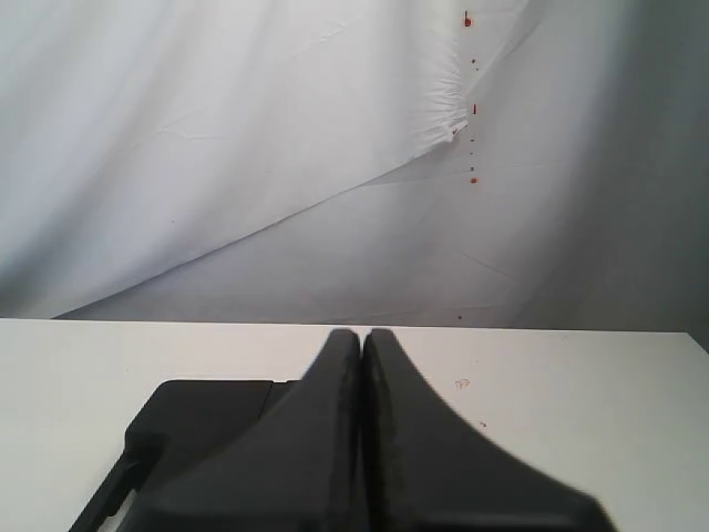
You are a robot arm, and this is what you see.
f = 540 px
Determine the distance from pixel (153,63) to pixel (380,18). [centimeters] -> 36.2 cm
Determine the distance from pixel (669,55) to pixel (32,257). [centimeters] -> 111.8 cm
Determine the distance from pixel (342,409) to pixel (440,413). [centimeters] -> 1.4 cm
Need the farther of pixel (669,55) and pixel (440,413) from the camera. -> Pixel (669,55)
